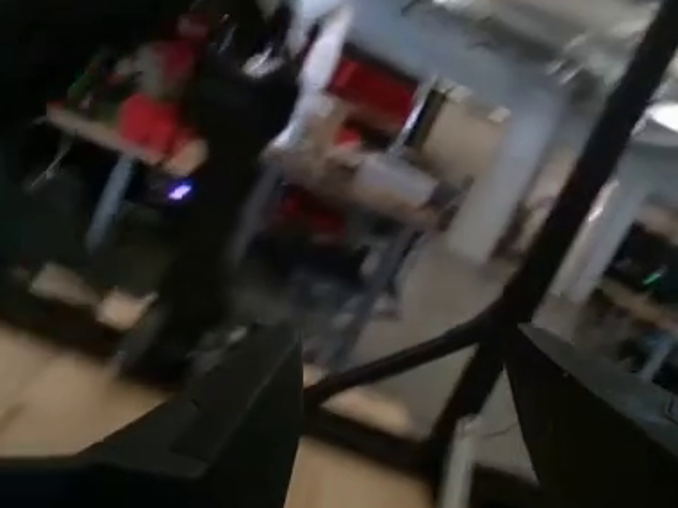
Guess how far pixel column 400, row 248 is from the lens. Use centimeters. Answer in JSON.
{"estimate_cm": 236.1}
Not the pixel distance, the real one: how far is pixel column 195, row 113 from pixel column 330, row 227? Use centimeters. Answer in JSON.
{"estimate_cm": 229.3}
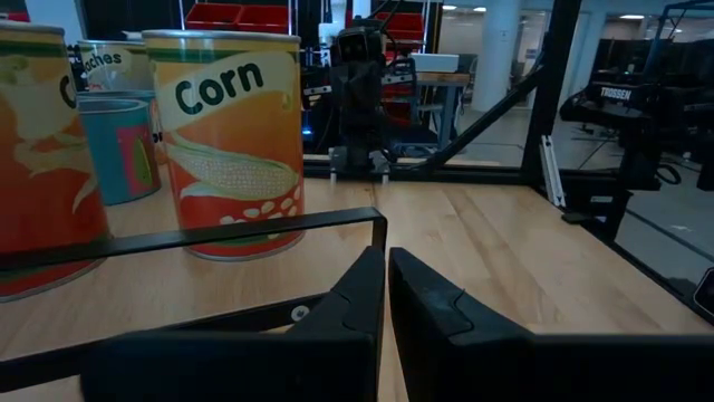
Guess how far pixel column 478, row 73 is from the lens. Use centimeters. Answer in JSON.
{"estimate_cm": 465.9}
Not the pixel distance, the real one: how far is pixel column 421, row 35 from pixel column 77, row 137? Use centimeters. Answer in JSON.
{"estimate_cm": 412.6}
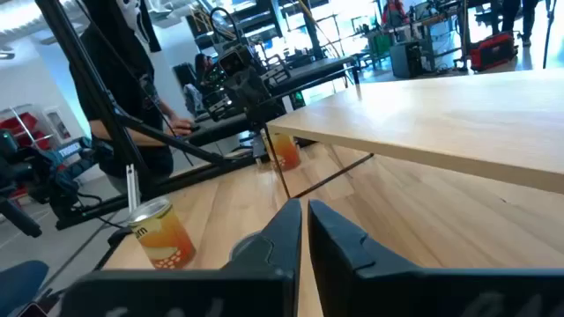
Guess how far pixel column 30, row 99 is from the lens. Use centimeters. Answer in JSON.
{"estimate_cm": 382.4}
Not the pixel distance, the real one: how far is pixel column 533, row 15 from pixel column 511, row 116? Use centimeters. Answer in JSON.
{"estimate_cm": 452.5}
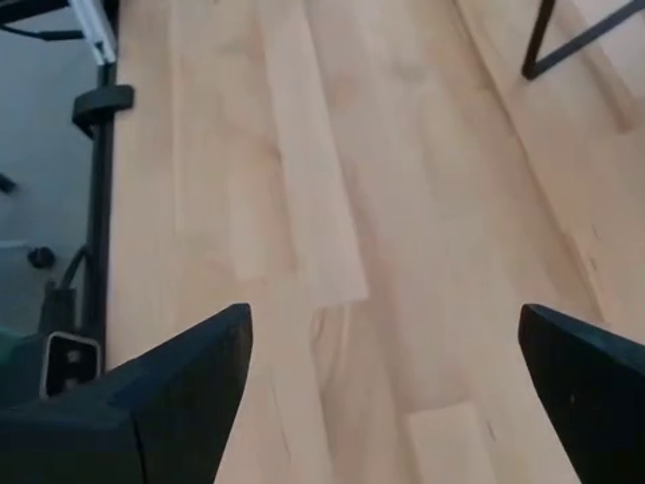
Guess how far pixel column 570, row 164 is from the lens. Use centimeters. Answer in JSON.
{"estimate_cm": 30.8}
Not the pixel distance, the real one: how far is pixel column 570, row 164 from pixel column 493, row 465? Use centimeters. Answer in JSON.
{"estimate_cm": 21.4}
